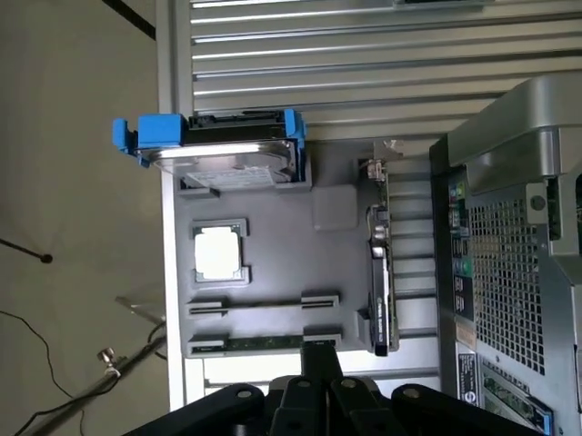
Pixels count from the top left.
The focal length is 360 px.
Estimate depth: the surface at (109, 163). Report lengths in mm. Approx. 1262 mm.
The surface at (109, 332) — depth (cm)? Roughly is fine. Approx. 123 cm.
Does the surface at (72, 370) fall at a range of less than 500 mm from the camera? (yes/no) No.
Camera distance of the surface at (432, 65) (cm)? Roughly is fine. Approx. 37 cm.
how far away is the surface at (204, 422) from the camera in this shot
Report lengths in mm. Approx. 87 mm.
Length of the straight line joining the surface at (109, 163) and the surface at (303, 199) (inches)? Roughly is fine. Approx. 45 in.
